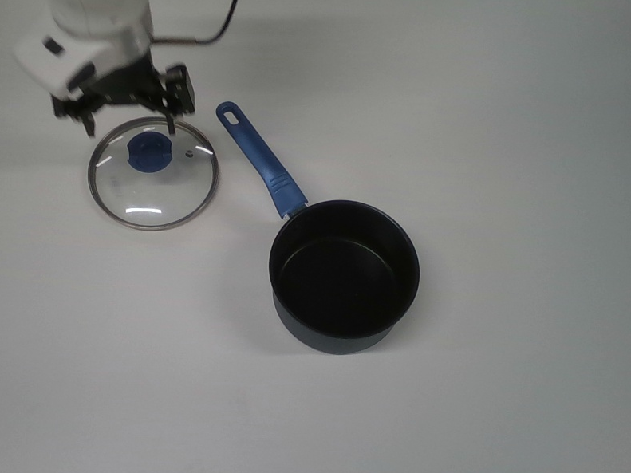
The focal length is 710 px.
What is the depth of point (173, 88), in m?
0.758
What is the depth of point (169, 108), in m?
0.792
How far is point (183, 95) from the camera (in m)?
0.770
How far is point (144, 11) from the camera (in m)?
0.645
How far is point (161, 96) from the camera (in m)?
0.788
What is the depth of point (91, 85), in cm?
71.6
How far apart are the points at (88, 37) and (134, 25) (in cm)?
4.2
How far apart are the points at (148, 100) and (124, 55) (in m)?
0.110
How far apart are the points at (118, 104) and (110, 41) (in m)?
0.146
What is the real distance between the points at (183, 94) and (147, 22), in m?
0.118
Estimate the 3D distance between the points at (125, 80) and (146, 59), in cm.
3.0
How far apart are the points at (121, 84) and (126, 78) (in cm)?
0.8
